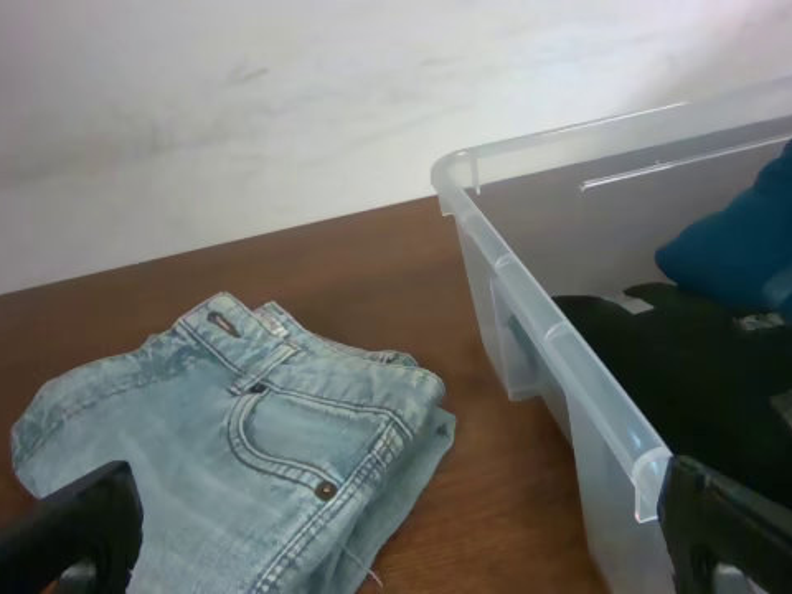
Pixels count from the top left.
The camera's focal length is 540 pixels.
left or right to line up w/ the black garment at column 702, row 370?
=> right
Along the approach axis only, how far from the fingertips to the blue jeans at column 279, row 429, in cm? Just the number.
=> 16.8
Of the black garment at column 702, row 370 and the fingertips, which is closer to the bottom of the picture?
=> the fingertips
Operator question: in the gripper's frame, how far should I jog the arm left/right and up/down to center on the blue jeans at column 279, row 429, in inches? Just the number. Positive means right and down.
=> (-2.8, 5.0)
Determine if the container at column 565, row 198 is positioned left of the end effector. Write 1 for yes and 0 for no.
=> 0
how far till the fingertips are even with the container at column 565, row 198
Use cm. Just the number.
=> 28.1
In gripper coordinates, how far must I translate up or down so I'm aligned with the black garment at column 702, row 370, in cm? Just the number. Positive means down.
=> 6.5
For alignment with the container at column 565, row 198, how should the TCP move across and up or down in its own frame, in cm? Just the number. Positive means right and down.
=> (10.7, 2.5)
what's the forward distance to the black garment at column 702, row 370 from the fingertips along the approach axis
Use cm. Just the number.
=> 13.5
